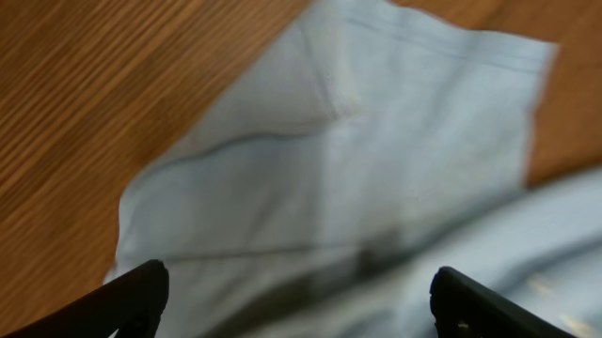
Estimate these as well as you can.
How far would my fingertips travel in a straight line to get to the fabric at (356, 148)?
=> 0.100 m
